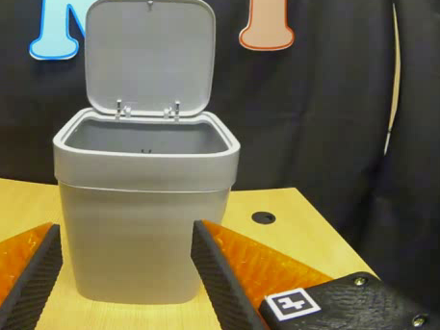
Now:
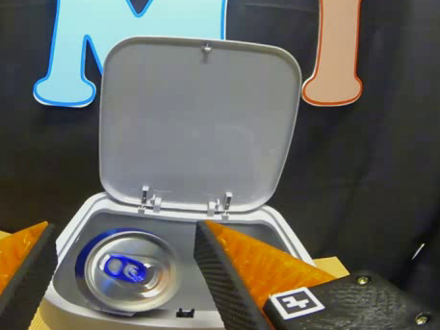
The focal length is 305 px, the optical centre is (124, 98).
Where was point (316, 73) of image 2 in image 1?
[250, 24]
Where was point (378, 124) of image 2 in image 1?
[314, 66]
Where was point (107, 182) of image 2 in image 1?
[93, 101]
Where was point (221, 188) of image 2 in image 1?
[172, 98]
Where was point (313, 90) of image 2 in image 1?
[249, 38]
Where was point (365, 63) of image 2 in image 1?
[295, 17]
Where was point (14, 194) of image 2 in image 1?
[17, 141]
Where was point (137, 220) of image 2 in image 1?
[115, 125]
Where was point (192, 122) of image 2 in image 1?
[146, 51]
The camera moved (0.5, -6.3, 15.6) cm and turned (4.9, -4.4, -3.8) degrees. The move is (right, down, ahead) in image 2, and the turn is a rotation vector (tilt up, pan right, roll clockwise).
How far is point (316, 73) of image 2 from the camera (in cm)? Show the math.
In image 1: (250, 24)
Lens distortion: too large to triangulate
Depth ≈ 46.5 cm
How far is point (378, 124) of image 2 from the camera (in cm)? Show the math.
In image 1: (314, 66)
Lens distortion: too large to triangulate
Depth ≈ 46.7 cm
